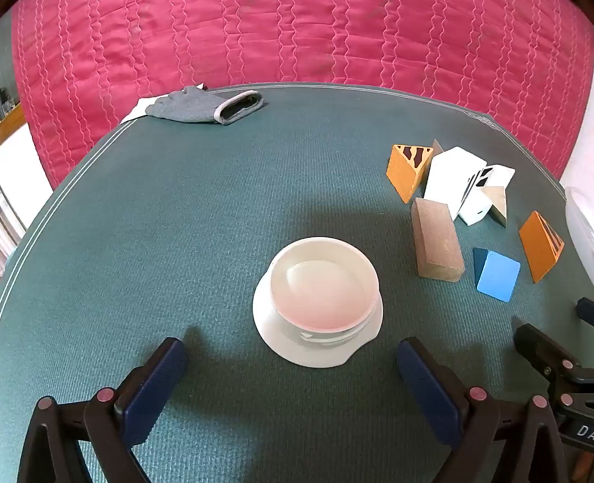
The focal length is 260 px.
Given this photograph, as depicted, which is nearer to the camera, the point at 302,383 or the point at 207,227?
the point at 302,383

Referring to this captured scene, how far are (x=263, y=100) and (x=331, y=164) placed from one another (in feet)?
0.669

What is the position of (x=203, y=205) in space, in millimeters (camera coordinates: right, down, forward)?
(-67, -27, 177)

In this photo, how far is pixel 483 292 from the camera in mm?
128

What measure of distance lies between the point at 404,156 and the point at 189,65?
0.445 meters

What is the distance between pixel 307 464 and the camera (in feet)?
0.246

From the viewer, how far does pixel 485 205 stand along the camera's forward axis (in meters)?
0.159

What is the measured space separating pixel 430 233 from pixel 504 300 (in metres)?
0.069

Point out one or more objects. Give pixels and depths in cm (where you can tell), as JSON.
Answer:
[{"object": "white screw cap", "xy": [318, 301], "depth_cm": 10.1}, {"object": "pink quilted bed", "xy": [291, 27]}, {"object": "grey glove", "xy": [208, 106], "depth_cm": 29.0}]

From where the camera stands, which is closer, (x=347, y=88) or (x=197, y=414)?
(x=197, y=414)

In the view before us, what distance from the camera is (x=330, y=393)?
0.096 meters

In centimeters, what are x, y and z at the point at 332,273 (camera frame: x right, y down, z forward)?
(1.5, 1.4, 11.0)

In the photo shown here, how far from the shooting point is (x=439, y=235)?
0.141 metres

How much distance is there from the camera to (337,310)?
98 mm

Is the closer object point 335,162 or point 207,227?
point 207,227

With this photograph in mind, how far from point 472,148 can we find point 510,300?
0.243 meters

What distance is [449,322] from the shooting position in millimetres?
117

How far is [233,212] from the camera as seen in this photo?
17.2 centimetres
